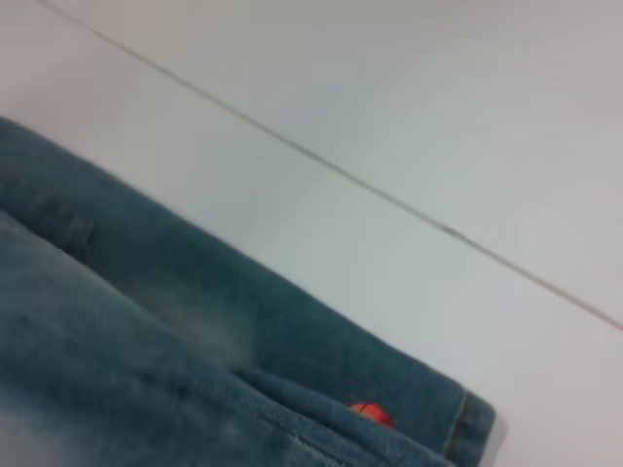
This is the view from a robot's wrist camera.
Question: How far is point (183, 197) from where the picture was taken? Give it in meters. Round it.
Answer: 0.40 meters.

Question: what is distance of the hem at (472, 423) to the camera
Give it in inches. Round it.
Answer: 12 inches.

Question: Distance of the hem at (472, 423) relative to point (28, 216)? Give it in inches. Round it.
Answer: 12 inches.

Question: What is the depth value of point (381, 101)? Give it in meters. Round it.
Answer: 0.47 meters.

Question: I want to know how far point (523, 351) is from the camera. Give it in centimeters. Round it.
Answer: 33 centimeters.

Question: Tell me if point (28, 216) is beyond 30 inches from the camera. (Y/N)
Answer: N.

